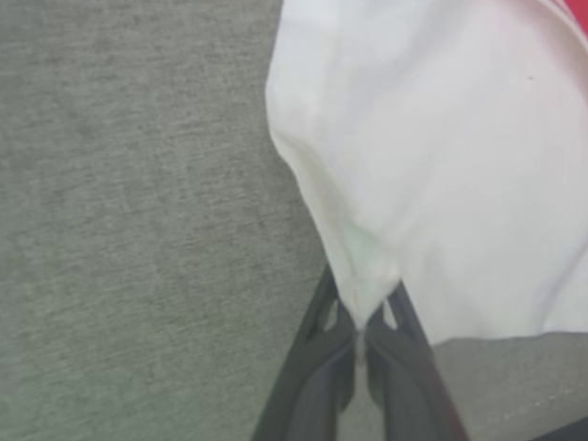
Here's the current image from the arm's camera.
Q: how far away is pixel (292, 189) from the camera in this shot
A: About 13.8 cm.
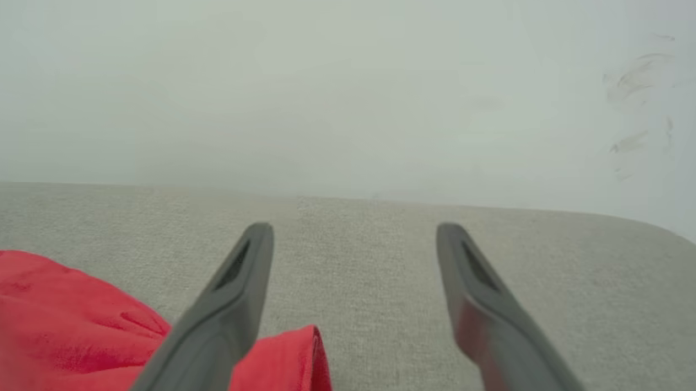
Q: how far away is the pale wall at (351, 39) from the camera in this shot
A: About 54.8 cm.
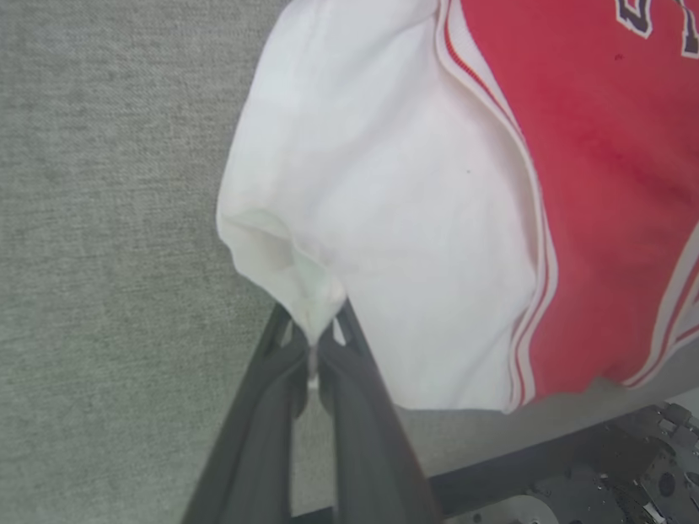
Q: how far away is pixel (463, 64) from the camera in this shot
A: About 14.5 cm.
